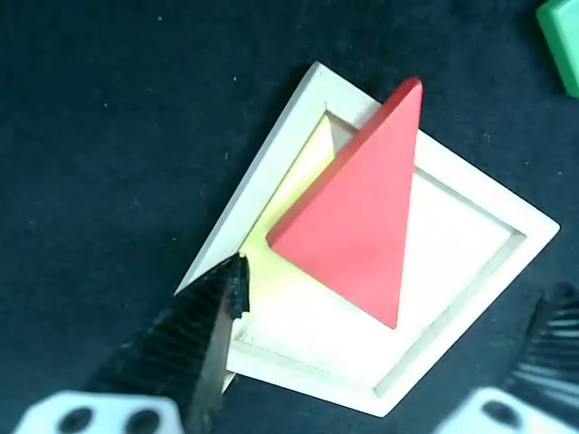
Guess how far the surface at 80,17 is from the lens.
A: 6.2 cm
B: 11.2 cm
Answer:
B: 11.2 cm
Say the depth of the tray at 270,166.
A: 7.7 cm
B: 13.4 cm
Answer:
B: 13.4 cm
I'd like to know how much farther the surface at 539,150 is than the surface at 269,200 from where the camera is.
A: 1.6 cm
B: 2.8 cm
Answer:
B: 2.8 cm
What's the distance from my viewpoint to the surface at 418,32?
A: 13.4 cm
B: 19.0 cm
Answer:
A: 13.4 cm
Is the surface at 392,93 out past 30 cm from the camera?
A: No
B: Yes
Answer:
A: No
